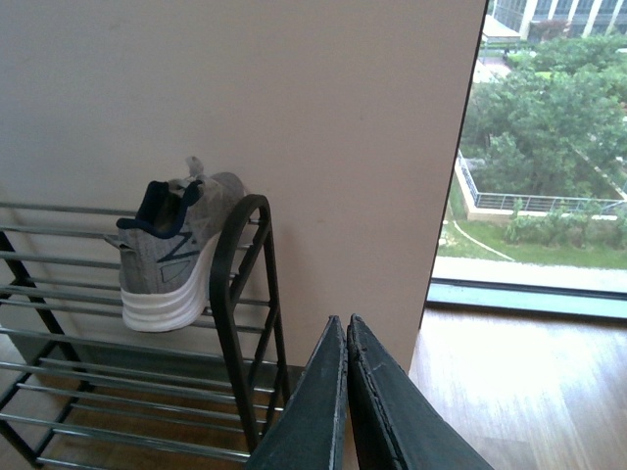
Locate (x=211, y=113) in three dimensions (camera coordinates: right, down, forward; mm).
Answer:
(-130, -161, 494)

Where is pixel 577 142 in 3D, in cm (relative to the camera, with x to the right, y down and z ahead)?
(58.5, -21.6, 85.7)

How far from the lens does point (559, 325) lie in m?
1.042

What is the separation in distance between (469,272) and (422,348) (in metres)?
0.279

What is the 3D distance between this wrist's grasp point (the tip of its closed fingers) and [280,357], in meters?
0.619

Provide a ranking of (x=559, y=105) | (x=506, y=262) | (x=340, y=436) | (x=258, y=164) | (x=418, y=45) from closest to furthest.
(x=340, y=436)
(x=418, y=45)
(x=258, y=164)
(x=559, y=105)
(x=506, y=262)

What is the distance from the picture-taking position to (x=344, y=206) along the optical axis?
54.8 cm

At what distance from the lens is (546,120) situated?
835 millimetres

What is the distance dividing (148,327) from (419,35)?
402mm

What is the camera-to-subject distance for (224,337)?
1.341 ft

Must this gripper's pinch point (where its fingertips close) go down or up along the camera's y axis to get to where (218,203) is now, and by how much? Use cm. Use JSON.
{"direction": "up", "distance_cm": 6.2}

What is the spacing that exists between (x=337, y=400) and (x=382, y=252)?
0.528 m

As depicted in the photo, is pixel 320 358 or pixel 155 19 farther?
pixel 155 19

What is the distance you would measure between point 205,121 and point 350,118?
0.610 ft

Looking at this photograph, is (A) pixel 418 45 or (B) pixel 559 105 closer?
(A) pixel 418 45

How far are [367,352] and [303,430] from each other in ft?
0.082

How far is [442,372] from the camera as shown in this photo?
3.029 ft

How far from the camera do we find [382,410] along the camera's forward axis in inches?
2.66

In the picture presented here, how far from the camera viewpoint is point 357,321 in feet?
0.305

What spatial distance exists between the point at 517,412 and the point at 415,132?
0.707 m

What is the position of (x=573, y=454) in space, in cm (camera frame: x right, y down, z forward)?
(52.0, 43.1, 77.4)

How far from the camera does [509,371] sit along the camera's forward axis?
0.930m

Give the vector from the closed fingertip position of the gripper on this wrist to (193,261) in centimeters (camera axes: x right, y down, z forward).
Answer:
(-12.0, -0.2, 26.3)

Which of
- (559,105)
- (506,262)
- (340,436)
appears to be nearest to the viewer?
(340,436)

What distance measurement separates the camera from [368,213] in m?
0.552

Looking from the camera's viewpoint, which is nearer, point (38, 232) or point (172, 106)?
point (172, 106)

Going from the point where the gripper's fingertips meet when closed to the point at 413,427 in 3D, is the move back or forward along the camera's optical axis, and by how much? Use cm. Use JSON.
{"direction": "back", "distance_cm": 3.7}
